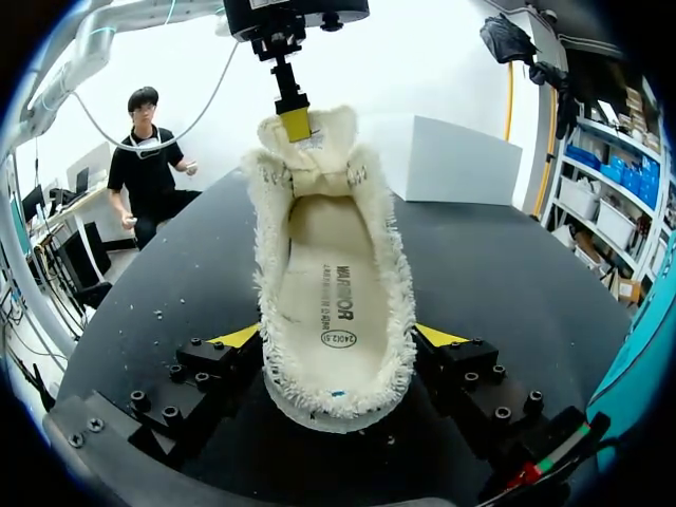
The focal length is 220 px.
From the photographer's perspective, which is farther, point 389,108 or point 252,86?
point 389,108

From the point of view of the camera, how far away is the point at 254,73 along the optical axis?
96.4 centimetres

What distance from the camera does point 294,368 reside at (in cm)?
7.7

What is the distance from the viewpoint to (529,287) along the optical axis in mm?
164

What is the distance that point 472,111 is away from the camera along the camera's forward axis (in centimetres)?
120.9

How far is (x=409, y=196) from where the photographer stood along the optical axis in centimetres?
34.7

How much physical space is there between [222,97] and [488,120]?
76.07 inches

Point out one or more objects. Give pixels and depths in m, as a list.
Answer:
- insole (331, 290): 0.132 m

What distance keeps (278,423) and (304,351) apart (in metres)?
0.04

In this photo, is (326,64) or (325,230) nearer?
(325,230)

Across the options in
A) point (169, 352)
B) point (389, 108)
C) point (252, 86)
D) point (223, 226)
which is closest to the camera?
point (169, 352)

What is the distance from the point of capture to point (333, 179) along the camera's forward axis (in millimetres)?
183

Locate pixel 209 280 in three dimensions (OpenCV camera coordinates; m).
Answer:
(-0.112, 0.026, 0.169)

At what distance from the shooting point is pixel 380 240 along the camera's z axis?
111 millimetres

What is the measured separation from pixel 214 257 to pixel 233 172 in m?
0.43

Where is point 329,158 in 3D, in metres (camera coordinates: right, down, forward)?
(-0.009, -0.078, 0.179)

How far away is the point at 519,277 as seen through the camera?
0.587 ft

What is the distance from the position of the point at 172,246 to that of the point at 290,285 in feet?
0.62
